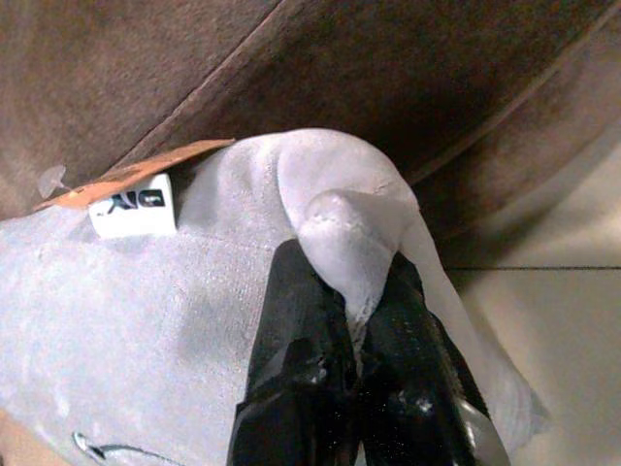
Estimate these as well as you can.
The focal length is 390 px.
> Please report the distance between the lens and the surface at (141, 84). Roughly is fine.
approx. 0.17 m
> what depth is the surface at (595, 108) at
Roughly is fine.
approx. 0.30 m
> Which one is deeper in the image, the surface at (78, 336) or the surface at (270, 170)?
the surface at (78, 336)
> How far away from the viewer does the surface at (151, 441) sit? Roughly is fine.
approx. 0.12 m
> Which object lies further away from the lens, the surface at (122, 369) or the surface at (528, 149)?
the surface at (528, 149)
